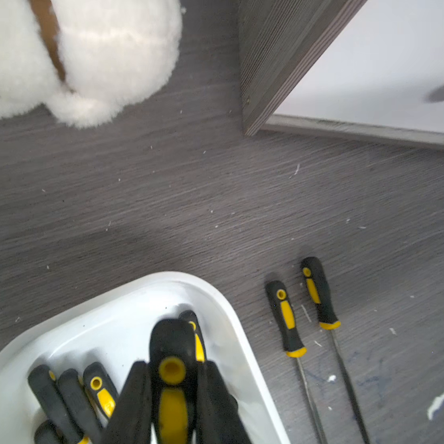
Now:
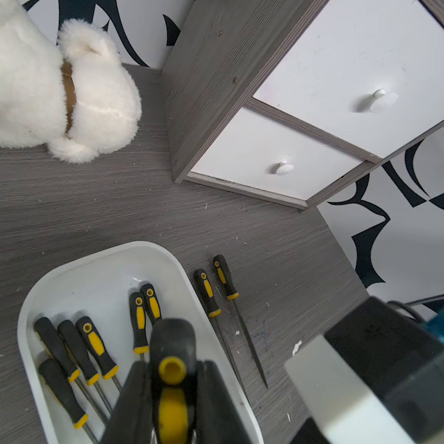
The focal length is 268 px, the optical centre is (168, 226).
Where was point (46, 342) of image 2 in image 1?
[42, 402]
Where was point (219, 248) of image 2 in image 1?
[313, 240]
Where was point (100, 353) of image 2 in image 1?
hidden
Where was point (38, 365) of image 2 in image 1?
[35, 429]
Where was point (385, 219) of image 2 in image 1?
out of view
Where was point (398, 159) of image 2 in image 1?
out of view
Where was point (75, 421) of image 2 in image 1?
out of view
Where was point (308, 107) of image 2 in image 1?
out of view
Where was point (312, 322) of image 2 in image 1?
out of view
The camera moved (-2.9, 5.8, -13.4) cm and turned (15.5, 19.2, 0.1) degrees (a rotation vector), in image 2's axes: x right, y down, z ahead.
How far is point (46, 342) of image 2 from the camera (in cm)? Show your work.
In image 1: (42, 402)
Lens distortion: small, but non-square pixels can throw off triangulation
Depth by eye: about 24.2 cm
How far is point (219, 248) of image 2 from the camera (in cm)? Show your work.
In image 1: (313, 240)
Lens distortion: small
Corrected for the turn = (313, 240) rotated by (-15.5, -19.2, -0.1) degrees = (215, 310)
Parallax in y = 310 - 248 = 62 px
Pixels from centre = 310 - 226 = 84 px
Depth = (focal length * move down - pixels from centre * move ahead) / parallax = (268 * 5.8 - 84 * (-13.4)) / 62 = (1554.4 - (-1125.6)) / 62 = 2680 / 62 = 43.2 cm
